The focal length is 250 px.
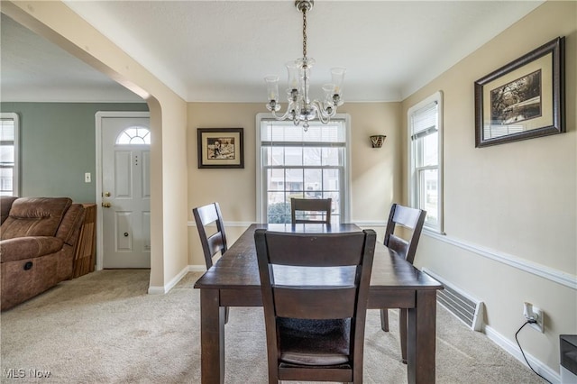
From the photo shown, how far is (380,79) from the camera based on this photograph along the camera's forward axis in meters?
3.01

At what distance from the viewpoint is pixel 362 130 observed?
3.37 meters

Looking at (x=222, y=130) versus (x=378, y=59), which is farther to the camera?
(x=222, y=130)

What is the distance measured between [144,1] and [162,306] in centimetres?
249

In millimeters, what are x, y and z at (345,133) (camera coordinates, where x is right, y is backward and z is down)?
(765, -3369, -777)

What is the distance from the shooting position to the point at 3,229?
2822 millimetres

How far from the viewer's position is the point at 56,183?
11.1 feet

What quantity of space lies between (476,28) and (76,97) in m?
4.49

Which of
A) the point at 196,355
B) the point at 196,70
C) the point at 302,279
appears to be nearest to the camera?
the point at 302,279

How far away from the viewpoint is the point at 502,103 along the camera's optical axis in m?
1.76

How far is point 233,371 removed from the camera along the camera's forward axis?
1554mm

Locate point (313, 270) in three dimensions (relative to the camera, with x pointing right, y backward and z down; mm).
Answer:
(126, -1280, 401)

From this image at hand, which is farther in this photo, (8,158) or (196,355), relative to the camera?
(8,158)

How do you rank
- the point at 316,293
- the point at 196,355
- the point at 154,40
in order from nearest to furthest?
the point at 316,293 < the point at 196,355 < the point at 154,40

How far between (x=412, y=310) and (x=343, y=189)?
2.40 m

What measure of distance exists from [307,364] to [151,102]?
2766mm

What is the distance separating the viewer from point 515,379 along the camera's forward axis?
4.86ft

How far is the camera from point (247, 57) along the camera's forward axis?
2445 millimetres

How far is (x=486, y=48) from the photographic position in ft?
6.35

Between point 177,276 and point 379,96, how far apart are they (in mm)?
3418

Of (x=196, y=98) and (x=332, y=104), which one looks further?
(x=196, y=98)

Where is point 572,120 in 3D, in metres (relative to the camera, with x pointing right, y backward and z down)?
(1.51, -1.34, -0.38)

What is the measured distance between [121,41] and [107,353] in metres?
2.36
